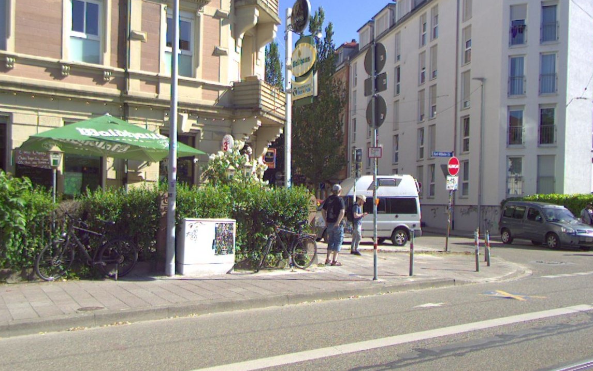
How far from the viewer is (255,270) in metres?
10.0

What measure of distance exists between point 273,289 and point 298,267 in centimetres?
267

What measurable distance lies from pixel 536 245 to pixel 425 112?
773 inches

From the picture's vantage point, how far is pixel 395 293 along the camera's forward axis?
8711 millimetres

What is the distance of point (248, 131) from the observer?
18.7 meters

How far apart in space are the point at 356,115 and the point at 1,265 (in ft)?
147

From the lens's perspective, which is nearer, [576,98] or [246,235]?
[246,235]

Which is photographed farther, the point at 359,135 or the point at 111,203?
the point at 359,135

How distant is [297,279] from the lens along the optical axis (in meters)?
9.18

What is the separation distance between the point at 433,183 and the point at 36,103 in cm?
2846

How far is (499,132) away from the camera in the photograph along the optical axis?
30.2m

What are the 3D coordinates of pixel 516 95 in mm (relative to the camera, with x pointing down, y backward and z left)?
(-4780, -29964, -12069)

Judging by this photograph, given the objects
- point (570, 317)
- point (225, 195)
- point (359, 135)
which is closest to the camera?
point (570, 317)

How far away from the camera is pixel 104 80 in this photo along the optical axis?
48.1 ft

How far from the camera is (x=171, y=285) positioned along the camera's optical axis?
8.09m

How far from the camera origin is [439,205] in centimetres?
3588

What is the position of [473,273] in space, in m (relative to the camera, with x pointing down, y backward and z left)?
(1.87, -11.63, -3.84)

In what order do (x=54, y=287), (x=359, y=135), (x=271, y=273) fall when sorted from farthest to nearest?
(x=359, y=135)
(x=271, y=273)
(x=54, y=287)

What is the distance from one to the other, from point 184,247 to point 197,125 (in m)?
7.60

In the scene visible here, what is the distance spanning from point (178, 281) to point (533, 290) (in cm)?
616

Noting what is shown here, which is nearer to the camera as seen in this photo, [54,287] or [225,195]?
[54,287]

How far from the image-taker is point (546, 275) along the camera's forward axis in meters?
11.7

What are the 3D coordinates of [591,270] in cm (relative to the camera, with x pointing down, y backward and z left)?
(193, -1272, -686)
